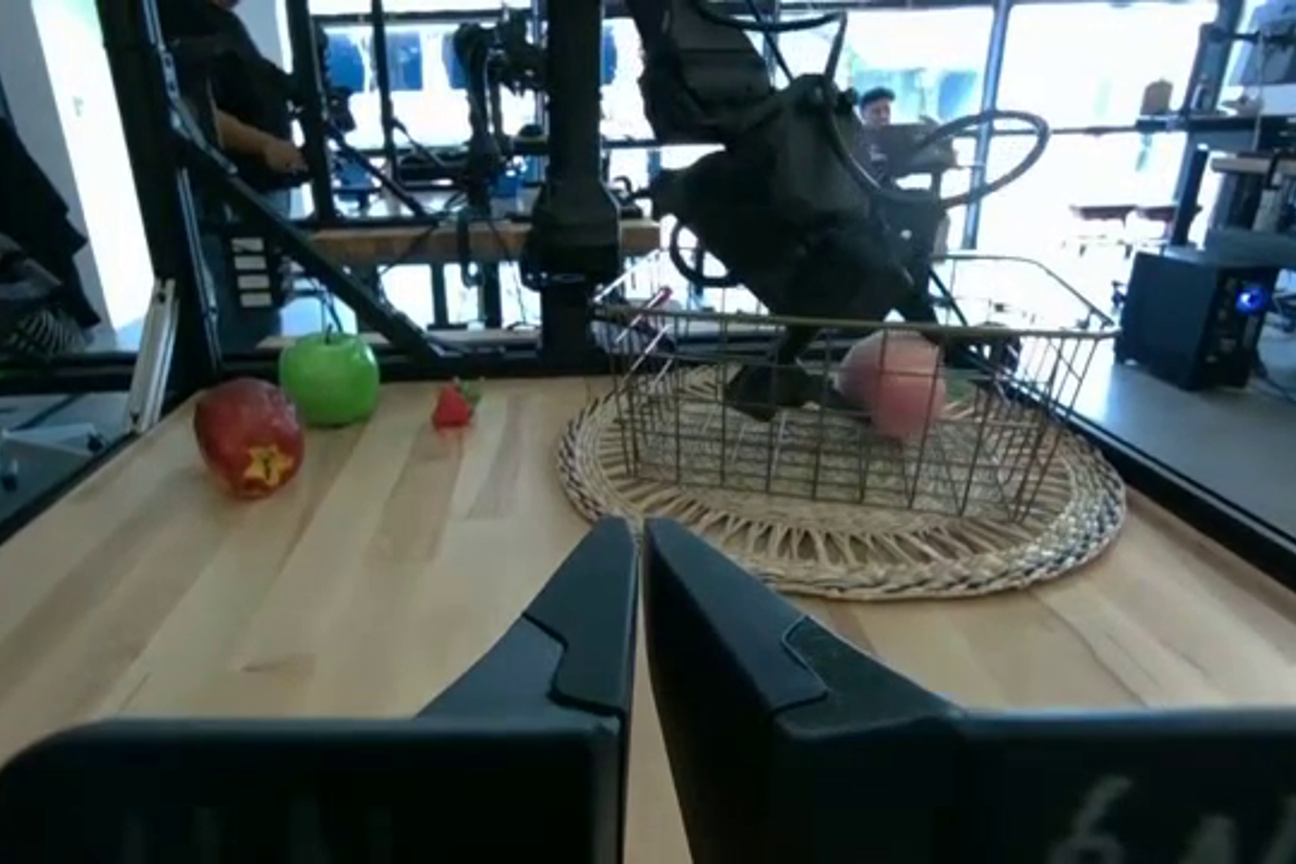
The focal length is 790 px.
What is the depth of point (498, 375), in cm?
74.3
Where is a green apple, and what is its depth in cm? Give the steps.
Position in the image: (330, 370)
Opposite edges: (279, 380), (378, 380)
Size in pixels = 378 - 279 = 99 px
Physical size ≈ 7.6 cm
Depth = focal length · physical size / size in pixels = 790 · 7.6 / 99 = 60.6 cm
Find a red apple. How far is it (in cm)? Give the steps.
Position in the image: (250, 435)
Opposite edges: (226, 382), (272, 490)
Size in pixels = √((272 - 226)² + (490 - 382)²) = 117 px
Physical size ≈ 8.2 cm
Depth = focal length · physical size / size in pixels = 790 · 8.2 / 117 = 55.4 cm
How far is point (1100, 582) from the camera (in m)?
0.396
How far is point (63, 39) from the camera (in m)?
2.975
